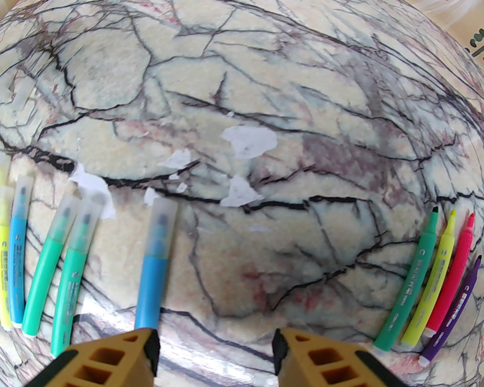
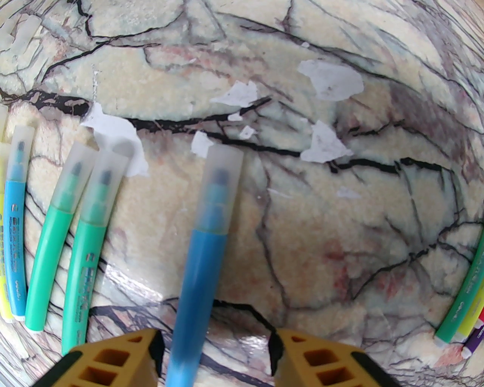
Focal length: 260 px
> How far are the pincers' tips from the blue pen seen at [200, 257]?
2.9 cm
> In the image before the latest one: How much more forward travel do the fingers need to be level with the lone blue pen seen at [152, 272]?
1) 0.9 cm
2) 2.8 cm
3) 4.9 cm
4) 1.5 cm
3
